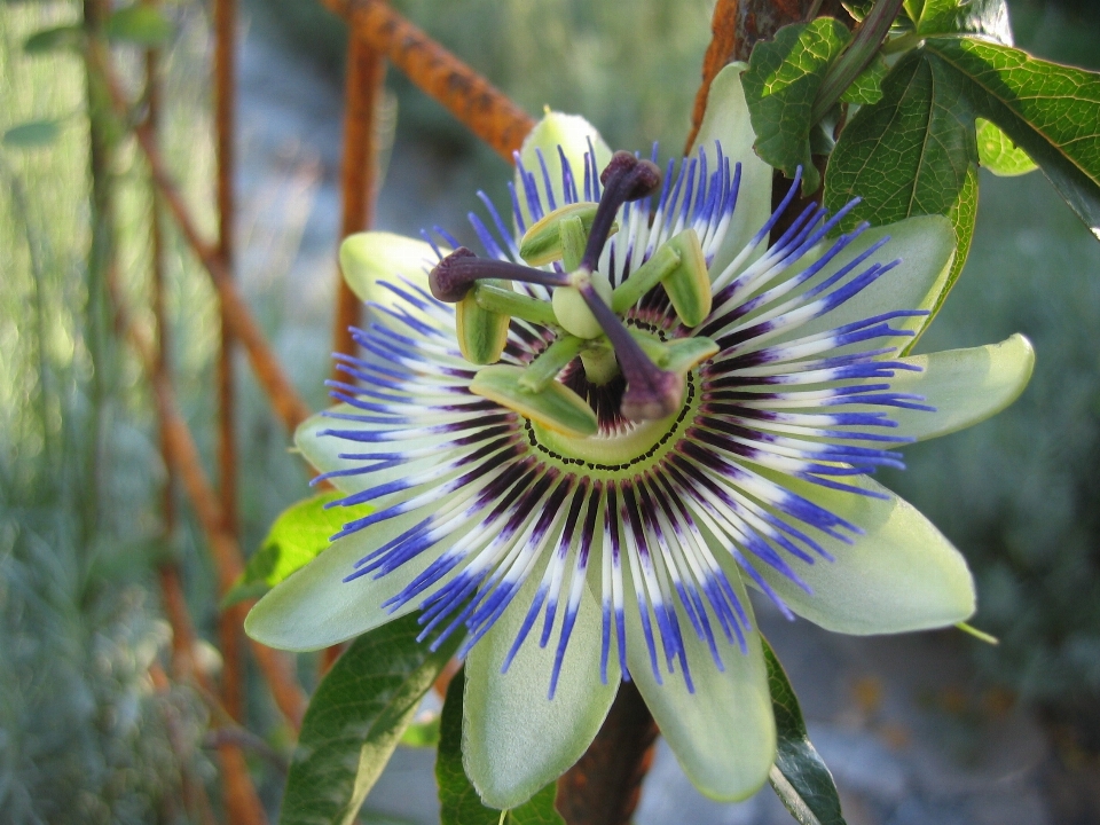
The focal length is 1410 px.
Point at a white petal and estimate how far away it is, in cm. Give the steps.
Position in the image: (524, 708)
Endpoints: (494, 807), (586, 591)
Span in pixels = sqrt((586 - 494)^2 + (807 - 591)^2) = 235 px
Actual span ≈ 2.5 cm
Depth = focal length * actual span / span in pixels = 1410 * 2.5 / 235 = 15.0 cm
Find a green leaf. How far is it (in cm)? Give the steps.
Position in the image: (910, 154)
Endpoints: (914, 53), (933, 312)
Span in pixels = sqrt((933 - 914)^2 + (312 - 53)^2) = 260 px
Actual span ≈ 2.7 cm
Depth = focal length * actual span / span in pixels = 1410 * 2.7 / 260 = 14.6 cm
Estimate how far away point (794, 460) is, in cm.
14.9
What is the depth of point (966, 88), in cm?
14.8
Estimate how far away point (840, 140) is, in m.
0.148
